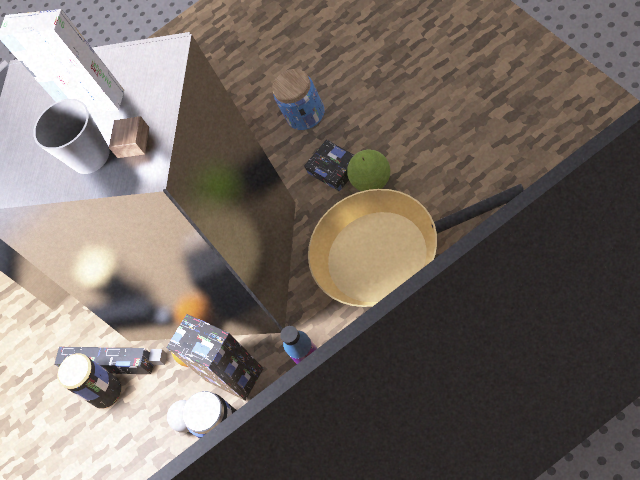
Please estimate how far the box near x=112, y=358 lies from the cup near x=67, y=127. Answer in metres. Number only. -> 0.55
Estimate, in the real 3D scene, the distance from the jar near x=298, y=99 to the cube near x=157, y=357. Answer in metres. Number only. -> 0.57
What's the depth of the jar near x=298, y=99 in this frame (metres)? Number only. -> 1.77
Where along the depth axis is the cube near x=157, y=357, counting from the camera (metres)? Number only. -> 1.67
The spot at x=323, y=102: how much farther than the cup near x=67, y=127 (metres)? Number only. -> 0.60
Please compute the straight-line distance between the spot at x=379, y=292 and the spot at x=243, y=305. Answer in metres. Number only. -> 0.25
